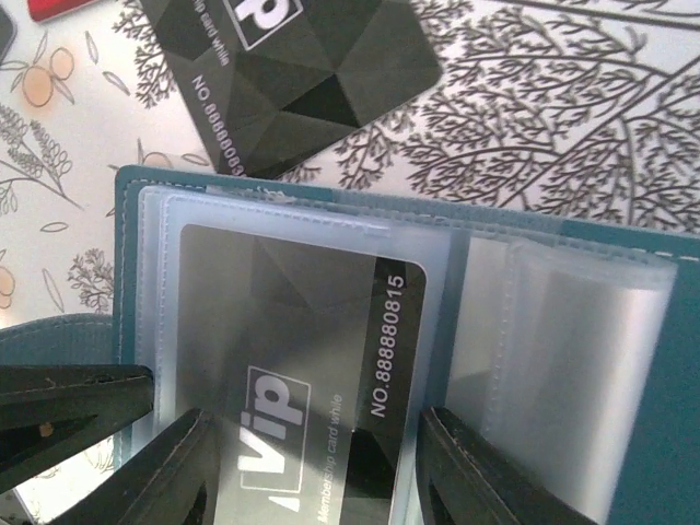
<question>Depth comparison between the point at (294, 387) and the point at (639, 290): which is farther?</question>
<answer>The point at (294, 387).</answer>
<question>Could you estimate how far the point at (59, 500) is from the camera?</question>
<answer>About 14.3 cm.</answer>
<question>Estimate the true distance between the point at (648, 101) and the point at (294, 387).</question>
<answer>About 8.1 cm.</answer>
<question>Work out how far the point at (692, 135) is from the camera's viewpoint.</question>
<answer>About 8.0 cm.</answer>
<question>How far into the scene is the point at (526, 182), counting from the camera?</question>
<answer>About 8.9 cm.</answer>
